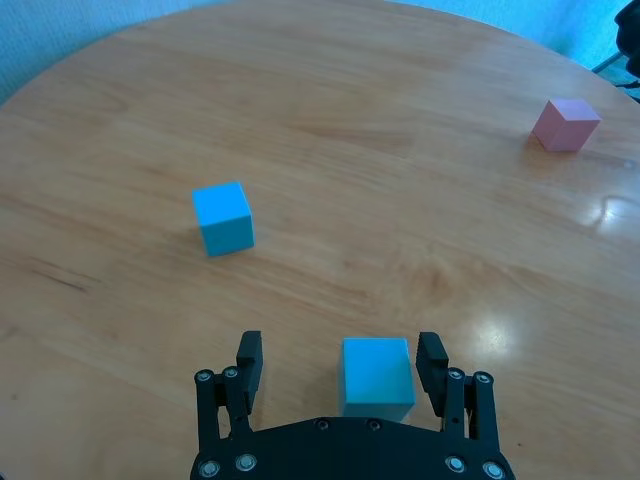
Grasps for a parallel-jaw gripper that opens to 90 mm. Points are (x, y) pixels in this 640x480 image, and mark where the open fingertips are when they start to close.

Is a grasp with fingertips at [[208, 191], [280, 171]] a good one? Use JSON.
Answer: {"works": false, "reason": "misses"}

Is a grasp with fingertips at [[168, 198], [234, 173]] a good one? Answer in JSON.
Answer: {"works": false, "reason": "misses"}

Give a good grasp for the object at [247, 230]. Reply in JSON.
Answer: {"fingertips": [[183, 238], [265, 218]]}

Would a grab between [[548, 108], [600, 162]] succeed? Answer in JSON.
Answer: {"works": true}

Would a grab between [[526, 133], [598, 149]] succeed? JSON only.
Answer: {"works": true}

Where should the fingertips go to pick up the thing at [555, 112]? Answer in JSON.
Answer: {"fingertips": [[525, 133], [594, 135]]}

